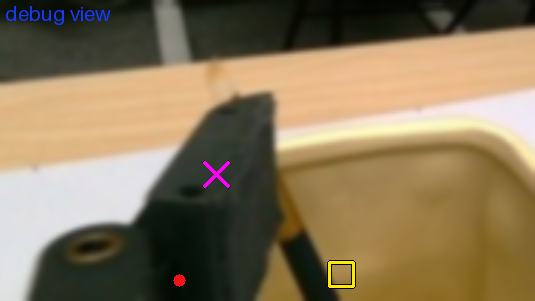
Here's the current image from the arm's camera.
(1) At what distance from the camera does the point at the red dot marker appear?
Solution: 80 millimetres.
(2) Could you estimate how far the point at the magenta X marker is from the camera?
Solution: 83 millimetres.
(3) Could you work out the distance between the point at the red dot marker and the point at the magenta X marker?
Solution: 14 millimetres.
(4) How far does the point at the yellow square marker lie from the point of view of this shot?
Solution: 180 millimetres.
